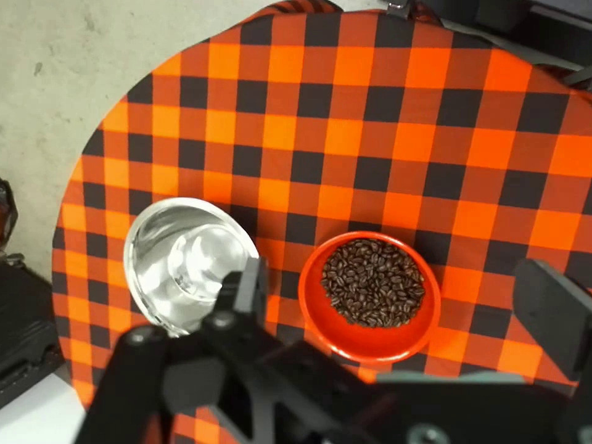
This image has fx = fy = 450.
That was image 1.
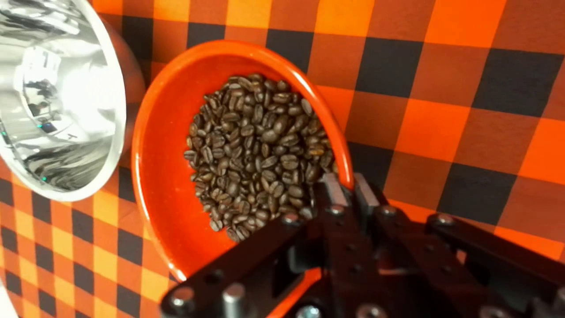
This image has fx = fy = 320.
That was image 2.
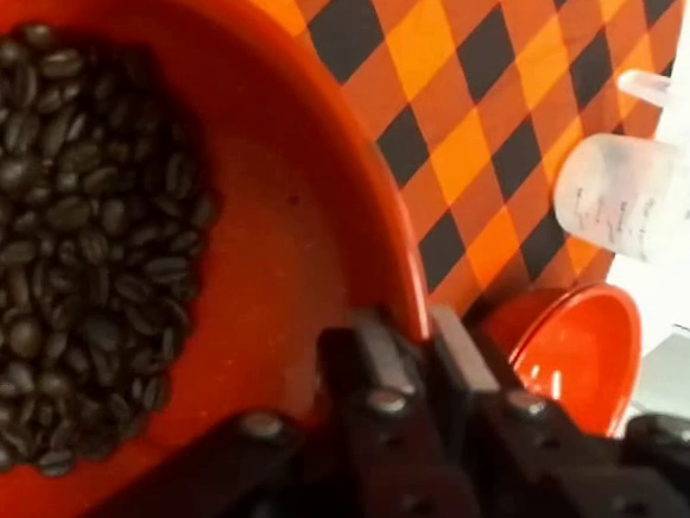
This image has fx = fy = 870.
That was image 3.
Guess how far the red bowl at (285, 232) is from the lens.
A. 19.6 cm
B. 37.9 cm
A.
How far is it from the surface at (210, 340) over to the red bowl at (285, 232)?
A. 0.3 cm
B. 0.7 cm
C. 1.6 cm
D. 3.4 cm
D.
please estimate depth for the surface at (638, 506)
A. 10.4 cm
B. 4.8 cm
A.
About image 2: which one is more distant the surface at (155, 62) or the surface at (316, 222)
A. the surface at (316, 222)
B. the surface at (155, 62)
B.
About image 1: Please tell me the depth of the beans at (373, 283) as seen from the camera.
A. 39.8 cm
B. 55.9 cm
B.
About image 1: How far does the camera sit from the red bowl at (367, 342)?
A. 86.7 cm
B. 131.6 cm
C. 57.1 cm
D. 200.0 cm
C.
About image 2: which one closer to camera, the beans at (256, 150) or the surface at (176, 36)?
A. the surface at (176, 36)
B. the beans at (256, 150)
B.
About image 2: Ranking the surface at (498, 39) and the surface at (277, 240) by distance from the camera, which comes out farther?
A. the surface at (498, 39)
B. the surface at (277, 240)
A.
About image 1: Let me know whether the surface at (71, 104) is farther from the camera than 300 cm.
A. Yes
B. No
B.
